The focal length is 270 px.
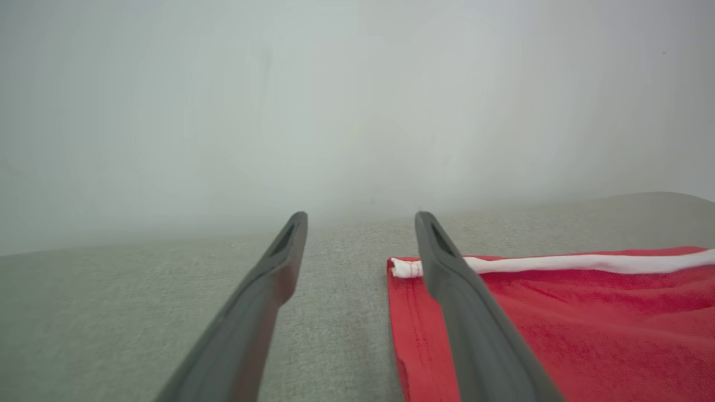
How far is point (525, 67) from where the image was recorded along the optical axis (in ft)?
1.244

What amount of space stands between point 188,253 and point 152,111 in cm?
18.7

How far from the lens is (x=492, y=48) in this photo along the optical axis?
355mm

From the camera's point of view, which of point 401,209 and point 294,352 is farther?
point 401,209

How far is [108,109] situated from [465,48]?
1.392 ft

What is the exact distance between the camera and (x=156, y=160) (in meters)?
0.325

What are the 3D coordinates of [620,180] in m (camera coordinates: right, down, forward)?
(0.557, -0.024, 0.552)

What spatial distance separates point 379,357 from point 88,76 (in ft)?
1.236

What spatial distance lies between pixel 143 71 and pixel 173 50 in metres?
0.039

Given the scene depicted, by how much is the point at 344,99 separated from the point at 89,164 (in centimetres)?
31.3

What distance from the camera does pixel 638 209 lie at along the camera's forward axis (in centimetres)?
36.0

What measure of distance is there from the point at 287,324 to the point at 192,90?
0.275m

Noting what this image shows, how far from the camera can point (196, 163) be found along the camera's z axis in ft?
1.111

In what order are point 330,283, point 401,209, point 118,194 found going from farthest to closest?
point 401,209 → point 118,194 → point 330,283

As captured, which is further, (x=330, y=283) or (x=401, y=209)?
(x=401, y=209)

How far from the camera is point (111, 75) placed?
27.3cm

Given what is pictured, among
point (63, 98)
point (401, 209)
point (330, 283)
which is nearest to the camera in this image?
point (330, 283)

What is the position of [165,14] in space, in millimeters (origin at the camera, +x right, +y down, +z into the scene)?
(-188, -175, 260)

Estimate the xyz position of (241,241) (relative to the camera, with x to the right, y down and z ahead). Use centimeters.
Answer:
(-9.9, 4.3, 23.6)

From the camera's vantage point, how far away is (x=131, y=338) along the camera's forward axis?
0.481 ft

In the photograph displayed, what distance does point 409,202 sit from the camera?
450 mm

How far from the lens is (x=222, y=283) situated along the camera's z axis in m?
0.188
